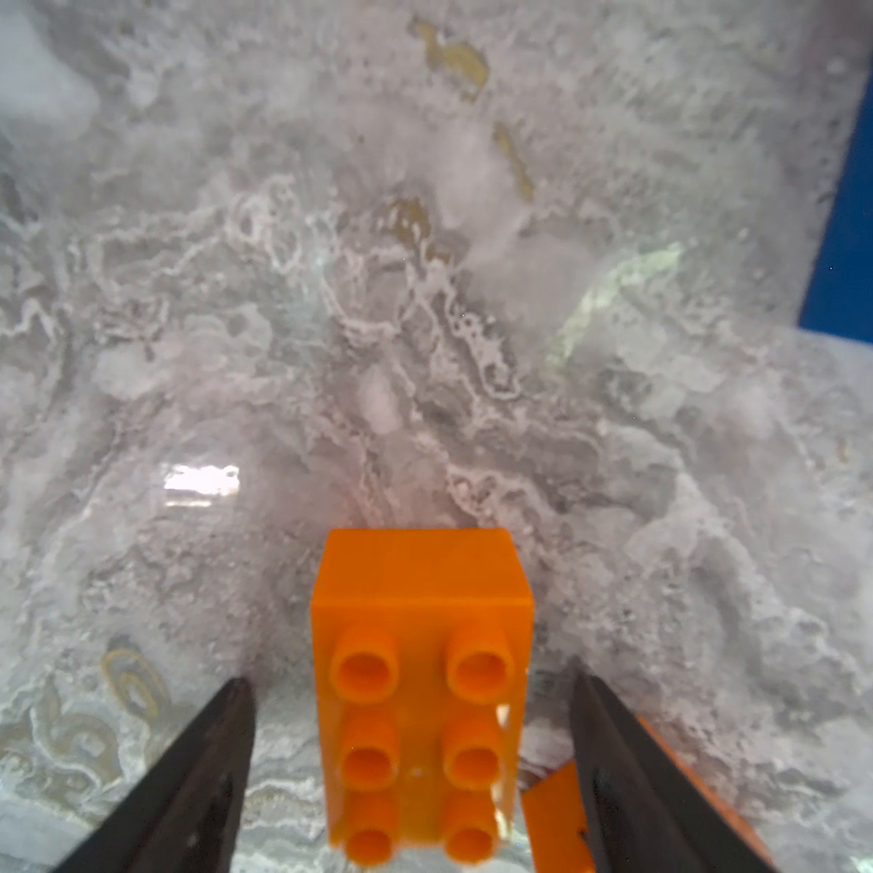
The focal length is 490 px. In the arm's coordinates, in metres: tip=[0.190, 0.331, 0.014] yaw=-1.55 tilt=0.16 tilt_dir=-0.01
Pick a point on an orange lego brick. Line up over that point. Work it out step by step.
Orange lego brick: at (420, 682)
Spot straight below the gripper: (411, 707)
Offset right in the image ≈ 0.001 m
Offset up in the image ≈ 0.021 m
Image right, in the arm's axes = (cos(yaw), sin(yaw)) = (cos(-1.55), sin(-1.55)) = (0.021, -1.000)
Image up, in the arm's axes = (-sin(yaw), cos(yaw)) = (1.000, 0.021)
Move = offset right * image right + offset up * image up = 0.001 * (0.021, -1.000) + 0.021 * (1.000, 0.021) = (0.021, -0.001) m
Goal = tip + move = (0.190, 0.331) + (0.021, -0.001) = (0.211, 0.330) m
Length of the move = sqrt(0.021^2 + (-0.001)^2) = 0.021 m
Lined up before the move (within 0.02 m)? 0.021 >= 0.02, so no
